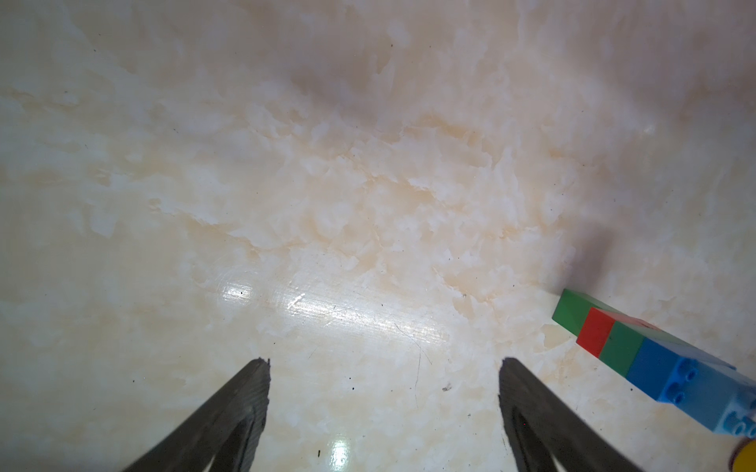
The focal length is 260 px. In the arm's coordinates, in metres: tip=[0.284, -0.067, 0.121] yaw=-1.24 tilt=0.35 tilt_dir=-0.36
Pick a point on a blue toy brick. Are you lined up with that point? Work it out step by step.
Blue toy brick: pixel (662, 367)
Where the gripper would land: (346, 269)
Error right in the picture ≈ 0.189 m
Error up in the picture ≈ -0.048 m
Picture right, in the arm's axes = (cos(yaw), sin(yaw)) = (cos(-1.24), sin(-1.24)) = (0.325, -0.946)
Picture up, in the arm's axes = (-sin(yaw), cos(yaw)) = (0.946, 0.325)
Move = error right · picture right + error up · picture up = 0.189 · (0.325, -0.946) + (-0.048) · (0.946, 0.325) = (0.016, -0.194) m
New position = tip + move = (0.284, -0.067) + (0.016, -0.194) = (0.300, -0.261) m
Length of the move = √(0.016² + (-0.194)²) = 0.195 m
Lined up (within 0.02 m)? 0.195 ≥ 0.02, so no
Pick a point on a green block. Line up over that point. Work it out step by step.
Green block: pixel (571, 312)
Where the gripper would land: (346, 269)
Error right in the picture ≈ 0.201 m
Error up in the picture ≈ -0.051 m
Picture right, in the arm's axes = (cos(yaw), sin(yaw)) = (cos(-1.24), sin(-1.24)) = (0.325, -0.946)
Picture up, in the arm's axes = (-sin(yaw), cos(yaw)) = (0.946, 0.325)
Move = error right · picture right + error up · picture up = 0.201 · (0.325, -0.946) + (-0.051) · (0.946, 0.325) = (0.017, -0.207) m
New position = tip + move = (0.284, -0.067) + (0.017, -0.207) = (0.301, -0.274) m
Length of the move = √(0.017² + (-0.207)²) = 0.208 m
Already lined up (within 0.02 m)? 0.208 ≥ 0.02, so no
